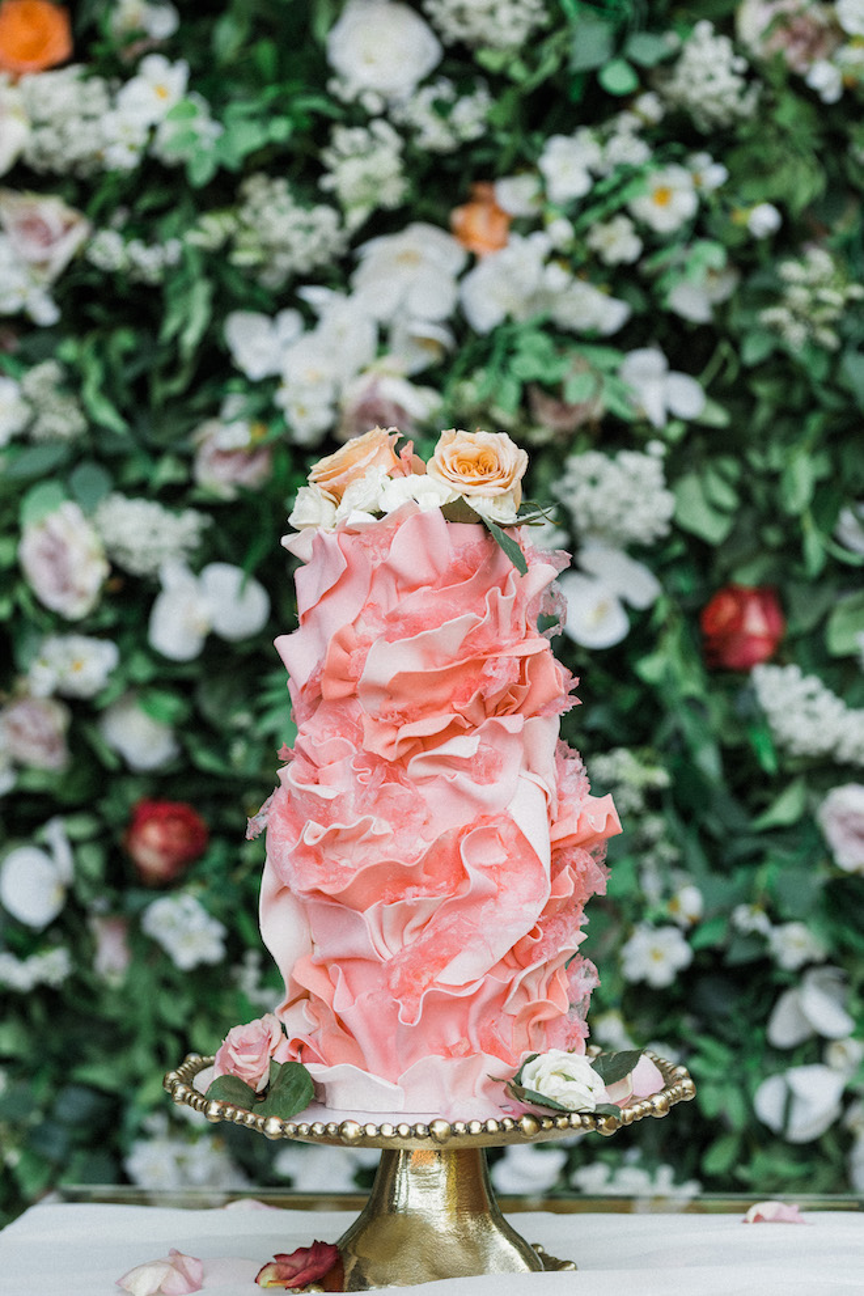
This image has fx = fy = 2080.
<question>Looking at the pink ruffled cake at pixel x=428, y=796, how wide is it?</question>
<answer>0.20 m</answer>
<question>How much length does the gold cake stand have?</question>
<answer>0.30 m</answer>
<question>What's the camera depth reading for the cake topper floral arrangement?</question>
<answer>1.25 m</answer>
